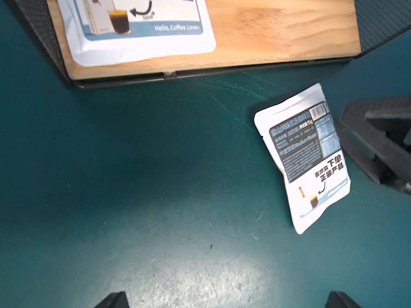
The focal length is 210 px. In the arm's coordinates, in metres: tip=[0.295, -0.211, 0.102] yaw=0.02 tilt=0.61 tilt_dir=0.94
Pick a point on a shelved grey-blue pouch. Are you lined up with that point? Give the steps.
Shelved grey-blue pouch: at (139, 15)
Spot straight below the gripper: (187, 234)
Error right in the picture ≈ -0.037 m
Error up in the picture ≈ 0.149 m
Picture right, in the arm's axes = (cos(yaw), sin(yaw)) = (cos(0.02), sin(0.02)) = (1.000, 0.020)
Picture up, in the arm's axes = (-sin(yaw), cos(yaw)) = (-0.020, 1.000)
Move = error right · picture right + error up · picture up = -0.037 · (1.000, 0.020) + 0.149 · (-0.020, 1.000) = (-0.040, 0.148) m
Target = tip + move = (0.295, -0.211) + (-0.040, 0.148) = (0.255, -0.063) m
Length of the move = √((-0.040)² + 0.148²) = 0.153 m
Lined up (within 0.02 m)? 0.153 ≥ 0.02, so no
